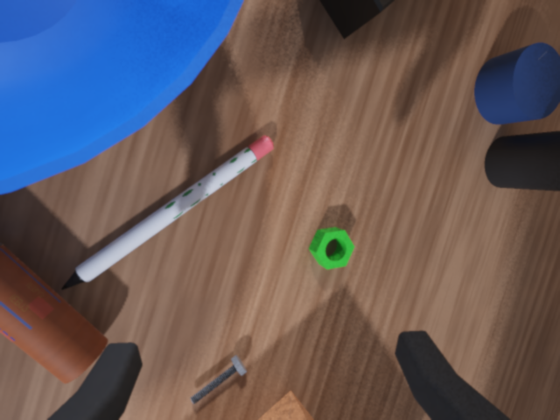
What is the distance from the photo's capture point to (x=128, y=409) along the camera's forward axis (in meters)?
0.156

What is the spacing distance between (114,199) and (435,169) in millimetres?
175

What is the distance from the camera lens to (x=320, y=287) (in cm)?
18.1

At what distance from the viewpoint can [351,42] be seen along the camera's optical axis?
170mm

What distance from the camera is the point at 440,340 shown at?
21.5 centimetres

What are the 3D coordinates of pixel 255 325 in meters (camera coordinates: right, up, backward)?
(-0.013, -0.060, -0.172)

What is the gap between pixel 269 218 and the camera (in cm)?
16.7

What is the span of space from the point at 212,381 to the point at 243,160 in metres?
0.112

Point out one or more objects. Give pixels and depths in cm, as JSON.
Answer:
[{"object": "cylinder", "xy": [519, 85], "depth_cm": 17.9}, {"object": "nut", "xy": [339, 251], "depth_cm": 17.7}, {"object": "bolt", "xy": [220, 379], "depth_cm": 16.2}, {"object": "battery", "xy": [45, 322], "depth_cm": 12.3}, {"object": "pen", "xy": [169, 213], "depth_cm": 14.4}]

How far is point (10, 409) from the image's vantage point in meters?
0.140

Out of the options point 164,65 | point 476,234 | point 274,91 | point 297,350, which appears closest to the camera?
point 164,65

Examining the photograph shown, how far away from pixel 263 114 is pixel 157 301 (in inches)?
4.03

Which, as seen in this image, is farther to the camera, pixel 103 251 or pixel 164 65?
pixel 103 251

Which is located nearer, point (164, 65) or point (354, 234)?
point (164, 65)

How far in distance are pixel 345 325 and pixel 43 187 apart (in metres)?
0.164

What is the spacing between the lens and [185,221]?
0.505 ft

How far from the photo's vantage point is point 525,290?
0.772 ft

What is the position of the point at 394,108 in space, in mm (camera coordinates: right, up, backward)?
(63, 57, -183)
